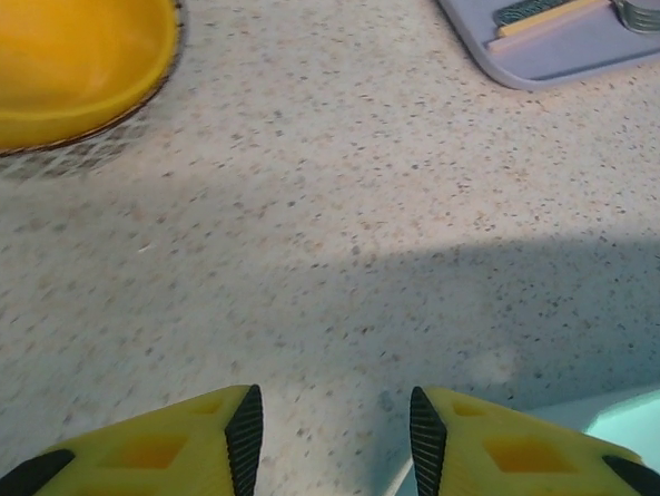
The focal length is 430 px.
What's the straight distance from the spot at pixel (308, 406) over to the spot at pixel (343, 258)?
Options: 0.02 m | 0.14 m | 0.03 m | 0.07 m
0.07 m
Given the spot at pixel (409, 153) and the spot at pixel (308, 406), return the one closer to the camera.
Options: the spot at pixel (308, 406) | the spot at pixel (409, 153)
the spot at pixel (308, 406)
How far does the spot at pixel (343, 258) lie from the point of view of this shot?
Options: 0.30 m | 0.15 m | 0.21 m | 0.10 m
0.21 m
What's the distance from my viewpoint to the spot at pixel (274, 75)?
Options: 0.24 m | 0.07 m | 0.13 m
0.24 m
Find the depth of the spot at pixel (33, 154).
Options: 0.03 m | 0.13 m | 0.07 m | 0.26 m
0.13 m
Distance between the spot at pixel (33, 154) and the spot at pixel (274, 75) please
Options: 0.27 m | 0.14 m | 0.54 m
0.14 m
